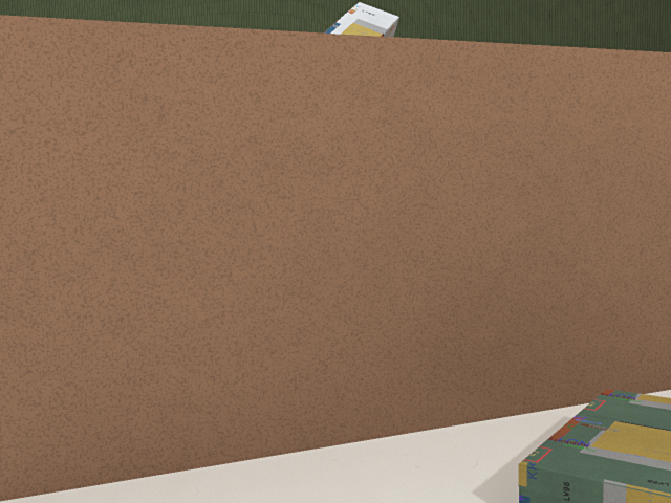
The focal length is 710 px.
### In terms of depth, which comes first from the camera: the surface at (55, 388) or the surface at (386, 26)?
the surface at (55, 388)

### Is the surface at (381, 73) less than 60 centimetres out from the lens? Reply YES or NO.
YES

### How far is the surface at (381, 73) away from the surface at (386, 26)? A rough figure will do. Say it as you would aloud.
thirty-six centimetres

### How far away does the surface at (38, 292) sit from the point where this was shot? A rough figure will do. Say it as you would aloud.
twenty-six centimetres

